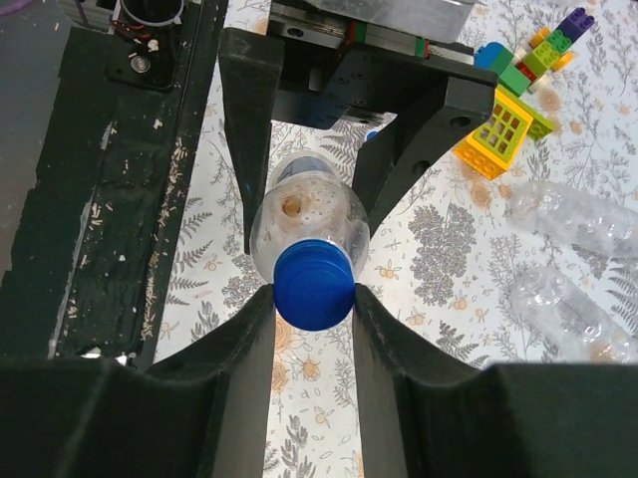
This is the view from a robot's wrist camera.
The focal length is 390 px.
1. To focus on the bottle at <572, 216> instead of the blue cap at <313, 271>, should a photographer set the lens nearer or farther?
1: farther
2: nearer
1
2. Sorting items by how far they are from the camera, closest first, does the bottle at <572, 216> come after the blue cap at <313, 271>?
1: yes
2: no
1
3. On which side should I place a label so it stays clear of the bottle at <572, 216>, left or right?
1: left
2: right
1
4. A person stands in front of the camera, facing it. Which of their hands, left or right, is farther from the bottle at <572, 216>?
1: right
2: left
1
